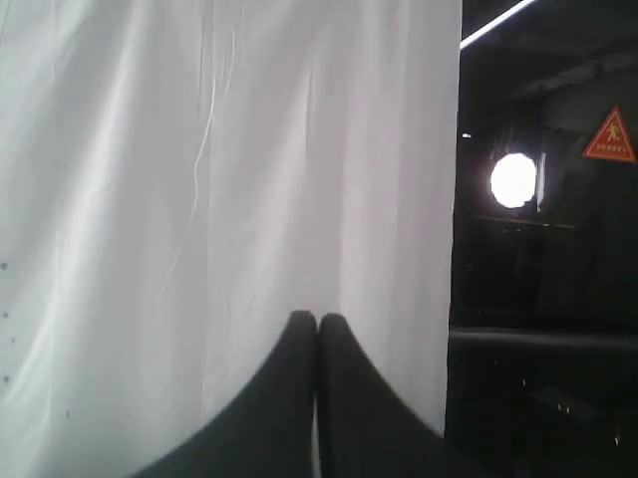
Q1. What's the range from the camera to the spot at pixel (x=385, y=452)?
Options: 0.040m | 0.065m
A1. 0.065m

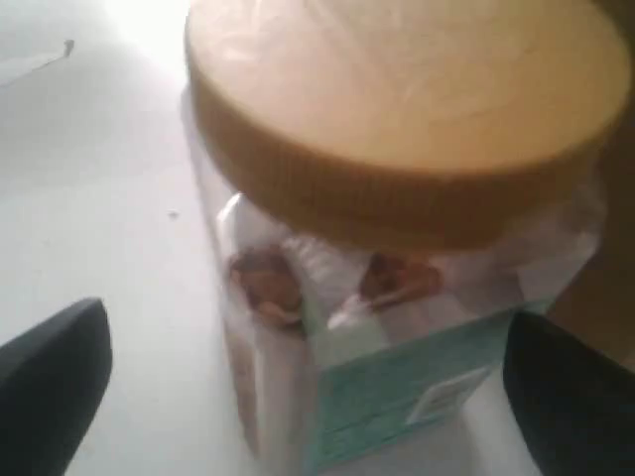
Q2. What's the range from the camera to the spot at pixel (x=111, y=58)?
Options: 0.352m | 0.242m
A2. 0.352m

